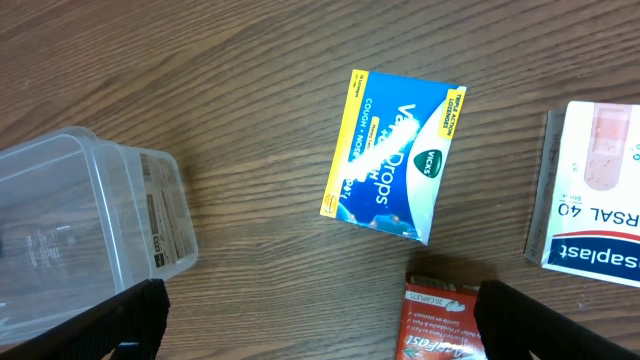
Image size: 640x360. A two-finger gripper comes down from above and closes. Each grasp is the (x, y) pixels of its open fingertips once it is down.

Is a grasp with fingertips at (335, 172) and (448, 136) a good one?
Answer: No

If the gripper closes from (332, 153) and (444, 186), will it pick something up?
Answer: Yes

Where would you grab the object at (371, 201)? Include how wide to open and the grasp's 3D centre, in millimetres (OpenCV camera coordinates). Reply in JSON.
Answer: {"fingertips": [[334, 143], [449, 168]], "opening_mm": 90, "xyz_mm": [57, -18, 253]}

